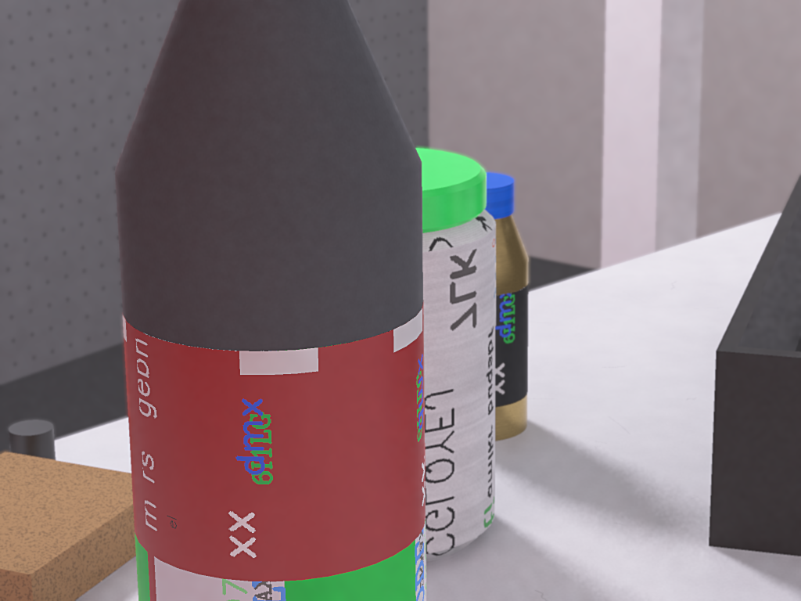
How far is point (371, 486) from where the picture was taken in cm?
48 centimeters.
How far back from the lens is point (777, 129) in cm?
403 centimeters.
How much more remote from the camera is point (468, 380) than point (278, 158) in cm?
24 centimeters.
Tell me: point (332, 317) or point (510, 192), which is nearer the camera?
Point (332, 317).
